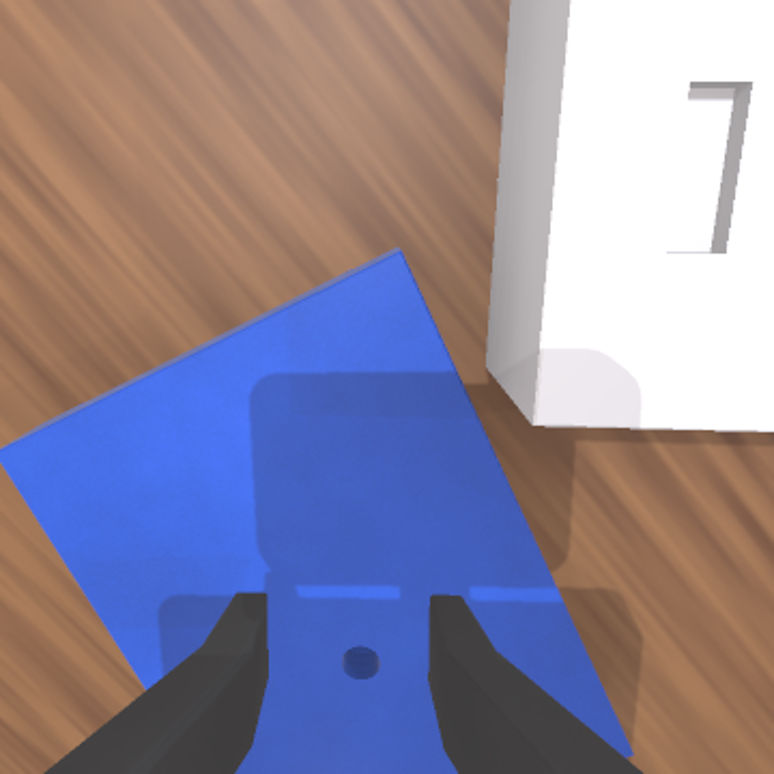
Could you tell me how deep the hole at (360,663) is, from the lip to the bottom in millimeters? 10
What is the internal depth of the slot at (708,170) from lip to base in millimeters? 5
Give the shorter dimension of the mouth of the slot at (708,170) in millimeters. 10
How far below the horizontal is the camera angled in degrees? 76
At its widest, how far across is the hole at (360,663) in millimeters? 10
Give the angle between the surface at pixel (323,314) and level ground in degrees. 0
